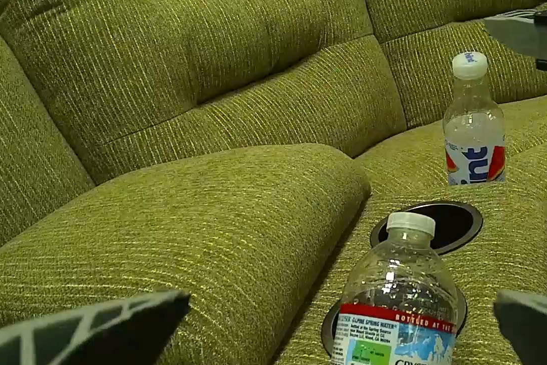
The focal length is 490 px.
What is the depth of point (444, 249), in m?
0.428
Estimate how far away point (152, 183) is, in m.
0.513
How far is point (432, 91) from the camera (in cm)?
105.5
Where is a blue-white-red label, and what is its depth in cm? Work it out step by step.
Position in the image: (391, 354)
Edges: (333, 345), (451, 364)
Size in the image = sqrt((451 - 333)**2 + (364 - 345)**2) = 120 px
True size ~ 5.9 cm
Depth = focal length * true size / size in the image = 490 * 5.9 / 120 = 24.1 cm
